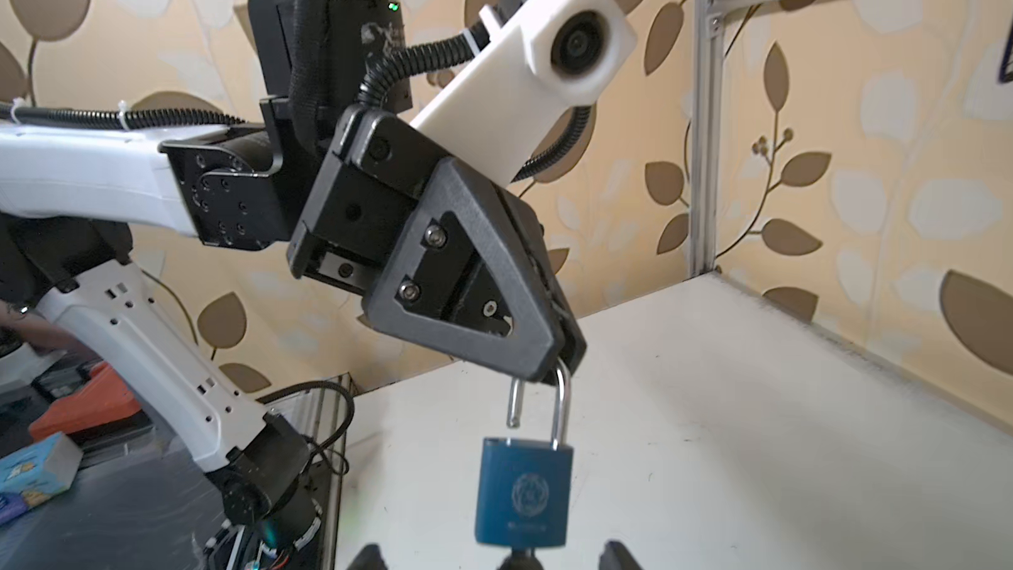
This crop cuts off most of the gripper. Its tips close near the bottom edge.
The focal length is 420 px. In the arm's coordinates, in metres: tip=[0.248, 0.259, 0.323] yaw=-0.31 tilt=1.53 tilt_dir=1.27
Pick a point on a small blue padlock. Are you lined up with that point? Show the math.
Small blue padlock: at (527, 467)
Where the gripper would land if lowered straight down: below the image
Error right in the image ~ 0.011 m
Error up in the image ~ 0.022 m
Image right, in the arm's axes = (cos(yaw), sin(yaw)) = (cos(-0.31), sin(-0.31)) = (0.952, -0.305)
Image up, in the arm's axes = (-sin(yaw), cos(yaw)) = (0.305, 0.952)
Move = error right * image right + error up * image up = 0.011 * (0.952, -0.305) + 0.022 * (0.305, 0.952) = (0.017, 0.018) m
Target = tip + move = (0.248, 0.259) + (0.017, 0.018) = (0.265, 0.277) m
Length of the move = sqrt(0.017**2 + 0.018**2) = 0.025 m
Lined up (within 0.02 m)? 0.025 >= 0.02, so no
